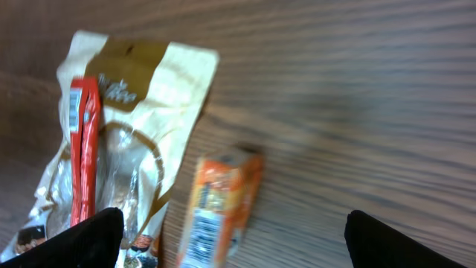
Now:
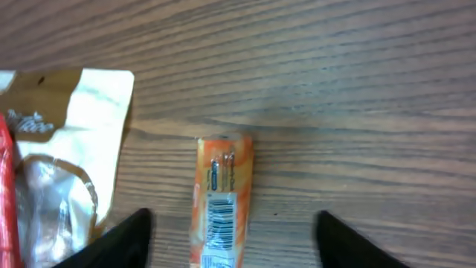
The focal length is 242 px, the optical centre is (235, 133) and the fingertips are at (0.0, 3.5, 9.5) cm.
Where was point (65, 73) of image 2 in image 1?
[152, 45]
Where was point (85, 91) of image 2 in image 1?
[169, 68]
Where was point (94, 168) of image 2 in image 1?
[165, 145]
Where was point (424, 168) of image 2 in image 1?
out of view
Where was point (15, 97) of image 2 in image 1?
[106, 62]
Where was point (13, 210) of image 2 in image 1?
[93, 168]
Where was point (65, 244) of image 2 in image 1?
[130, 210]
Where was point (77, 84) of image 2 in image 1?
[162, 59]
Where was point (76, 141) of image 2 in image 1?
[154, 116]
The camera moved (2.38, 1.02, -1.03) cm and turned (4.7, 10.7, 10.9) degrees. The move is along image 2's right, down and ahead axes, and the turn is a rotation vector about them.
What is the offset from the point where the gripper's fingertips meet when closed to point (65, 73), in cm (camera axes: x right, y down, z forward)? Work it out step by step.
In image 1: (152, 45)
Lens distortion: small
Corrected for the turn = (152, 45) rotated by (-4.7, -10.7, -10.9) degrees = (86, 82)
Parallax in x = 86 - 65 = 21 px
Pixels from centre = 86 - 235 = -149 px
Depth = (focal length * move right - pixels from centre * move ahead) / parallax = (242 * 2.38 - (-149) * (-1.03)) / 21 = (575.96 - 153.47) / 21 = 422.49 / 21 = 20.1 cm
Right of the camera: about -14.3 cm
Down from the camera: about -5.0 cm
Offset = (right, down, depth) - fingertips = (-14.3, -5.0, 20.1) - (0.0, 3.5, 9.5) = (-14.3, -8.5, 10.6) cm
Would closing now pinch that exact spot? no
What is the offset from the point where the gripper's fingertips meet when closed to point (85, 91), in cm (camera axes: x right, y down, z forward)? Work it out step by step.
In image 1: (169, 68)
Lens distortion: small
Corrected for the turn = (169, 68) rotated by (-4.7, -10.7, -10.9) degrees = (109, 103)
Parallax in x = 109 - 85 = 24 px
Pixels from centre = 109 - 235 = -126 px
Depth = (focal length * move right - pixels from centre * move ahead) / parallax = (242 * 2.38 - (-126) * (-1.03)) / 24 = (575.96 - 129.78) / 24 = 446.18 / 24 = 18.6 cm
Right of the camera = (x - centre x) * depth / focal length = (85 - 235) * 18.6 / 242 = -11.5 cm
Down from the camera = (y - centre y) * depth / focal length = (91 - 133) * 18.6 / 242 = -3.2 cm
Offset = (right, down, depth) - fingertips = (-11.5, -3.2, 18.6) - (0.0, 3.5, 9.5) = (-11.5, -6.7, 9.1) cm
Would closing now pinch that exact spot? no
